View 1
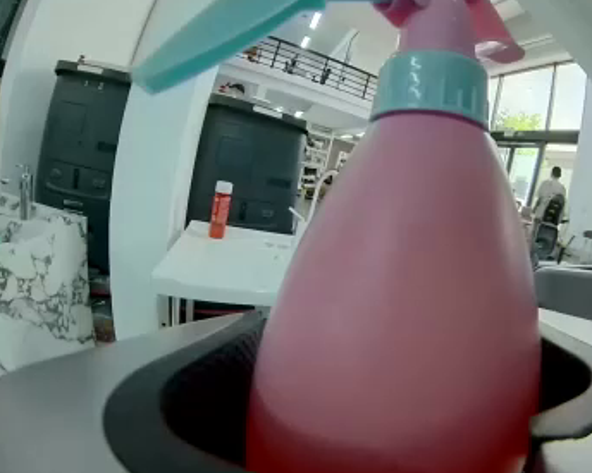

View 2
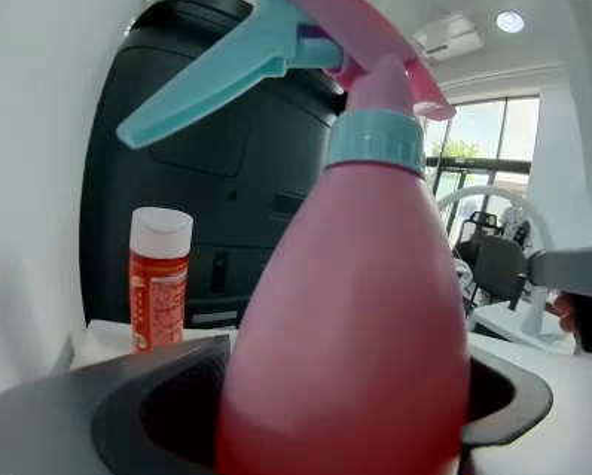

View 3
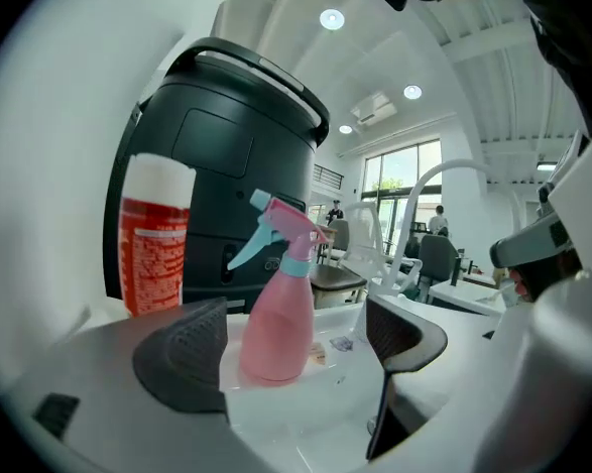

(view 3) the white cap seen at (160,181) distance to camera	0.3 feet
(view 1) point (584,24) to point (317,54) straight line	19.1 feet
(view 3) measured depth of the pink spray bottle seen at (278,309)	0.5 feet
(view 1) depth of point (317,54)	18.0 feet
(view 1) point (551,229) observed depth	7.1 feet
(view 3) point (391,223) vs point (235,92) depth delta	15.1 feet
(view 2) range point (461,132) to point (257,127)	21.2 feet
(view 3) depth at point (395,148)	15.4 feet
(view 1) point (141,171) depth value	2.7 feet
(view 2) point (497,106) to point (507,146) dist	3.9 feet
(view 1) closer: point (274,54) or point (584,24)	point (584,24)
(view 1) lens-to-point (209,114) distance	3.5 feet
